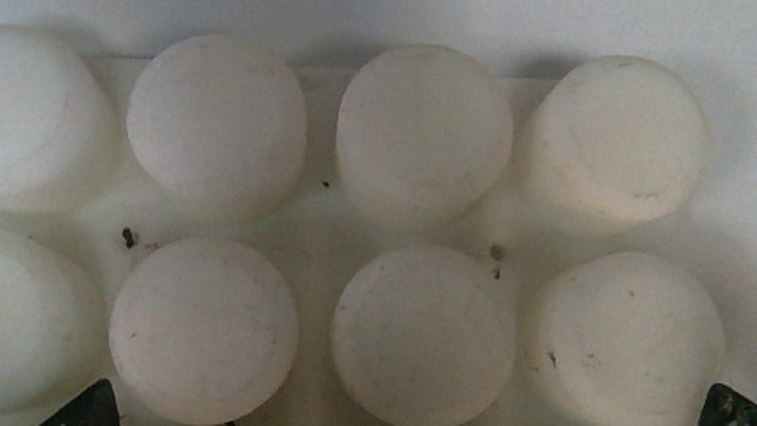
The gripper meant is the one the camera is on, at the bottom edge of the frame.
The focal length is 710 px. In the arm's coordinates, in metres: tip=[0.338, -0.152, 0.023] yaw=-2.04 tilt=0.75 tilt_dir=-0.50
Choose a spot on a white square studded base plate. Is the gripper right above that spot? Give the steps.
White square studded base plate: pixel (314, 261)
Going straight down, the gripper lands at: (391, 410)
Gap right in the picture: about -0.011 m
Gap up in the picture: about 0.022 m
Picture right, in the arm's axes = (cos(yaw), sin(yaw)) = (cos(-2.04), sin(-2.04)) = (-0.452, -0.892)
Picture up, in the arm's axes = (-sin(yaw), cos(yaw)) = (0.892, -0.452)
Move = gap right * picture right + gap up * picture up = -0.011 * (-0.452, -0.892) + 0.022 * (0.892, -0.452) = (0.025, 0.000) m
Target = tip + move = (0.338, -0.152) + (0.025, 0.000) = (0.363, -0.152) m
Distance to move = sqrt(0.025^2 + 0.000^2) = 0.025 m
Lined up (within 0.02 m)? 0.025 >= 0.02, so no
